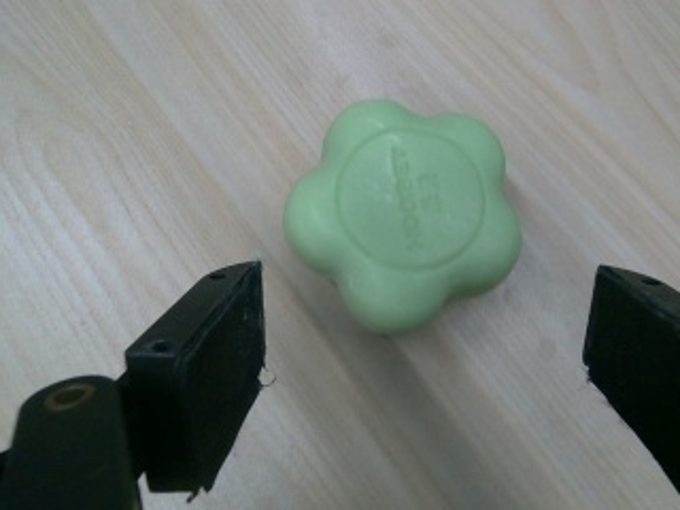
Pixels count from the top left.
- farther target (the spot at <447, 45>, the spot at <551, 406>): the spot at <447, 45>
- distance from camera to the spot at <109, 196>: 15.6 centimetres
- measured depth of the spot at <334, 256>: 12.0 centimetres
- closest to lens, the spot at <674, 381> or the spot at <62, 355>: the spot at <674, 381>
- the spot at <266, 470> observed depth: 14.0 centimetres
